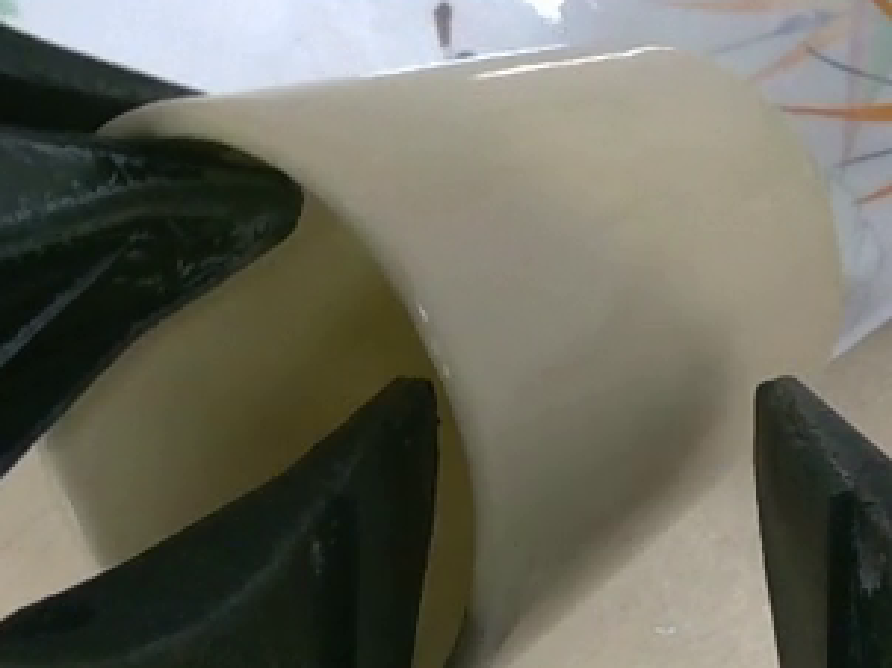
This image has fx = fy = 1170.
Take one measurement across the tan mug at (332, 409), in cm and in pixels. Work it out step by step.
True span ~ 12.1 cm
Opposite edges: (47, 447), (832, 344)
Span in pixels = sqrt((832 - 47)**2 + (447 - 344)**2) = 792 px
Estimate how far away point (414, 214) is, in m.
0.126
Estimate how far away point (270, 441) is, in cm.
17.9
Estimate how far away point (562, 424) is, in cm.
13.2
